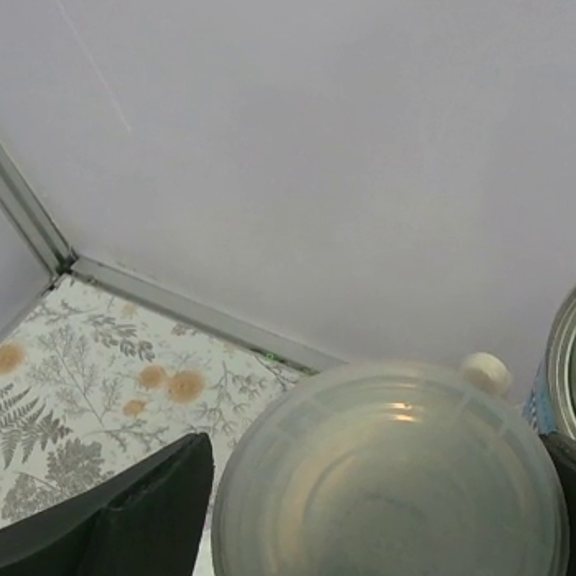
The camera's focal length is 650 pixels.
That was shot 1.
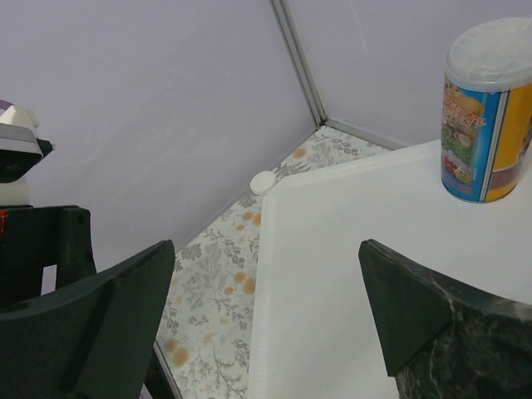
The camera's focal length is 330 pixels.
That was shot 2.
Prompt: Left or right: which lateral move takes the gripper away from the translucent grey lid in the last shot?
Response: left

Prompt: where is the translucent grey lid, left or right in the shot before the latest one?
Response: right

